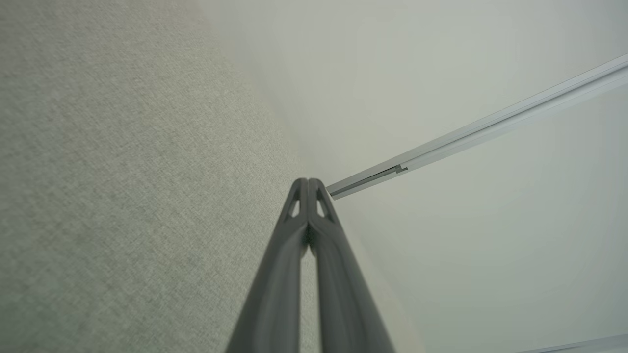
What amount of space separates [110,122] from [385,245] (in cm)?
87.9

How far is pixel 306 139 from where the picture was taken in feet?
2.43

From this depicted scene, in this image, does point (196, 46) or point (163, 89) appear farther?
point (196, 46)

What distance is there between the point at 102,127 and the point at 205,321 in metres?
0.15

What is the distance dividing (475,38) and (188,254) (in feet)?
2.35

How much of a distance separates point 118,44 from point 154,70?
0.103 ft

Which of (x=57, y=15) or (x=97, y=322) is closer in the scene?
(x=97, y=322)

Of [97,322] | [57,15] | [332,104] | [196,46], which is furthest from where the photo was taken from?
[332,104]

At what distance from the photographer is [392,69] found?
0.62 m

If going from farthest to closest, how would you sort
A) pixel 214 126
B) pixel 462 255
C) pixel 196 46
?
pixel 462 255 → pixel 196 46 → pixel 214 126

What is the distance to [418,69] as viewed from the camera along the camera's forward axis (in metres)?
0.61

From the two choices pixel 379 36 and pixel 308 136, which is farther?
pixel 308 136

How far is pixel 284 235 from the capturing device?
0.07m

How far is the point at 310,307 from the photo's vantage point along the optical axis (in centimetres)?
24.5

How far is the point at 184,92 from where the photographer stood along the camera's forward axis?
0.24m

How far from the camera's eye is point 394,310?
46.7cm

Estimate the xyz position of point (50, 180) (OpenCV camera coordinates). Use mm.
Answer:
(-140, 7, 122)

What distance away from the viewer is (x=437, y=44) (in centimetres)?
57.7

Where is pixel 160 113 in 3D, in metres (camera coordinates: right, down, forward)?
(-0.129, -0.046, 0.200)

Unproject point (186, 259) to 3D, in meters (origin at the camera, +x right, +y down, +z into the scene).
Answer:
(-0.088, 0.063, 0.165)

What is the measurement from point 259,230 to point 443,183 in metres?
0.68

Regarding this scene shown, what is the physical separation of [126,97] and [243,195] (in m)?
0.12

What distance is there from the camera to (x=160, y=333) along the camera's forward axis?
0.442 feet
